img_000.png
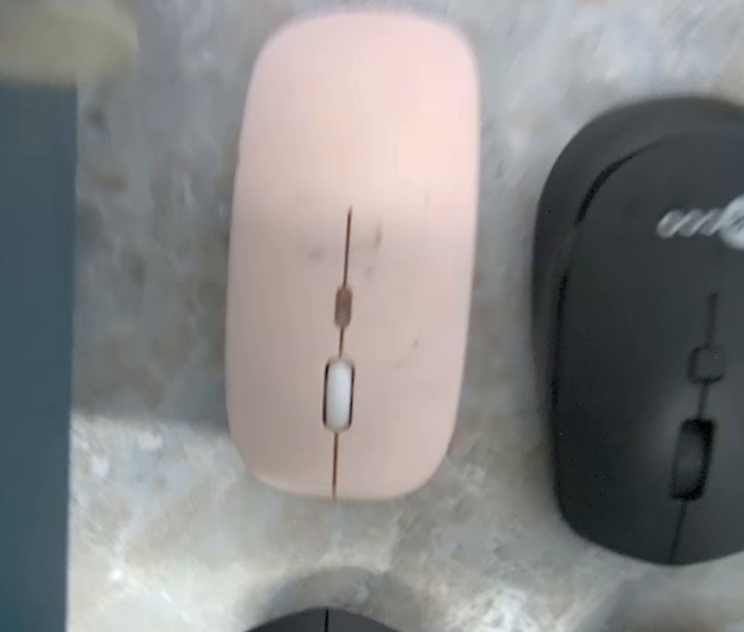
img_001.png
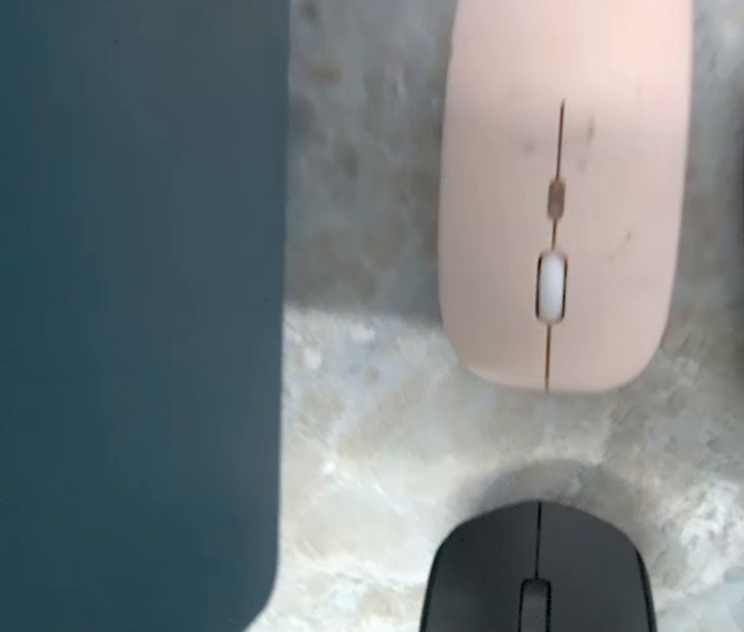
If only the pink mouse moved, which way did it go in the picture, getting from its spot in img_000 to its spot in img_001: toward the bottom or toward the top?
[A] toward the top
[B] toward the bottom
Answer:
[A]
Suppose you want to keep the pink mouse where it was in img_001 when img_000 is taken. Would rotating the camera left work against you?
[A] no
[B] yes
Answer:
[A]
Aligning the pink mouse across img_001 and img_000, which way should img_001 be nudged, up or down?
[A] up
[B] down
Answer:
[B]
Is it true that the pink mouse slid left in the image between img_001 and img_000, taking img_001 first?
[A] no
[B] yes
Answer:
[B]
